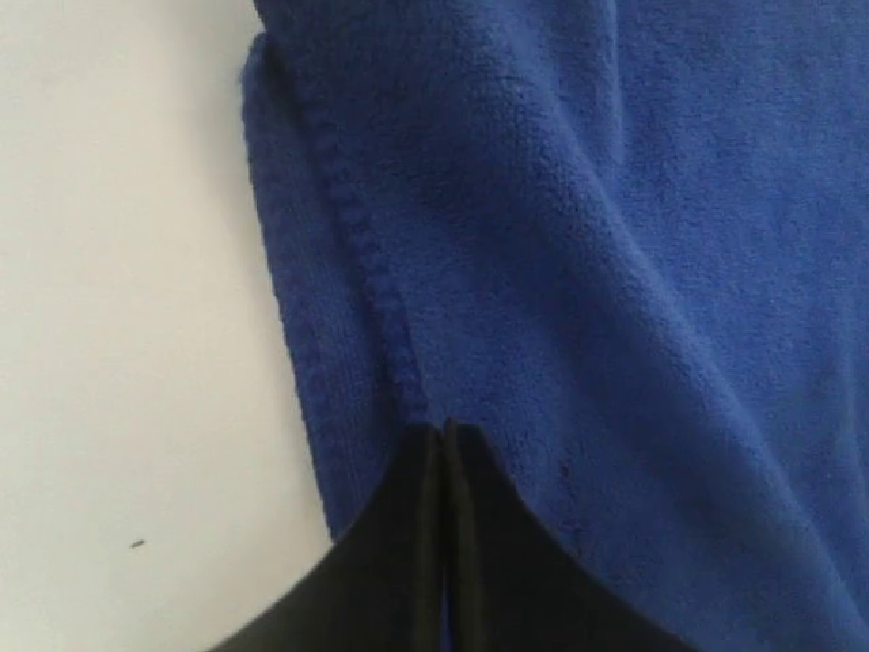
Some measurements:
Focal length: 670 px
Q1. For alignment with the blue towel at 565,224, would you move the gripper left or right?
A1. Right

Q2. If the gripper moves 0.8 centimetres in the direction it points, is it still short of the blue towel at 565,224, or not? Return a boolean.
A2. True

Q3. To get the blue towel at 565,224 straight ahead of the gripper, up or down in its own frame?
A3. Up

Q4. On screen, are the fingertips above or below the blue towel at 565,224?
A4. Below

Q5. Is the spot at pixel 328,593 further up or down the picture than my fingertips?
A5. Down

